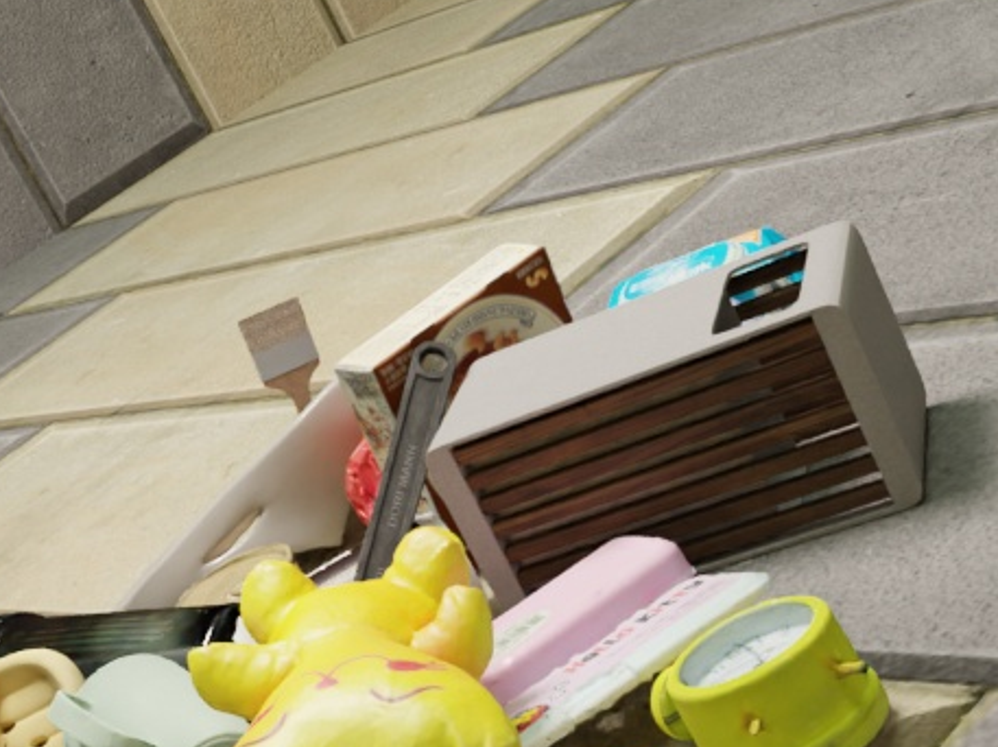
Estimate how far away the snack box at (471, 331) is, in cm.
118.1
